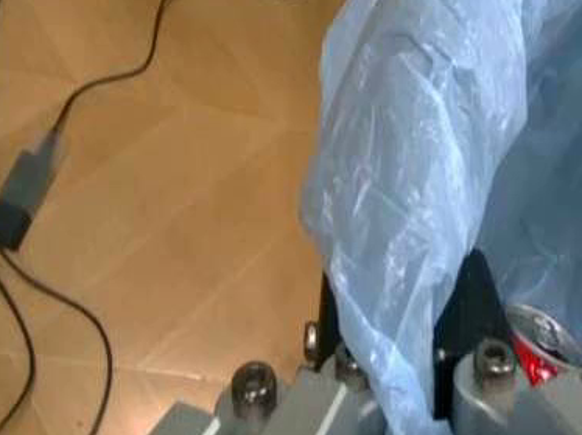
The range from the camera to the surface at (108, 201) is 95 centimeters.
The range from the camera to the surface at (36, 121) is 100 centimeters.
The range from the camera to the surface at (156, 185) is 97 centimeters.
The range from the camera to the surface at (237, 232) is 96 centimeters.
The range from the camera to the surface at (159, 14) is 111 centimeters.
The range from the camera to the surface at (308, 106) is 107 centimeters.
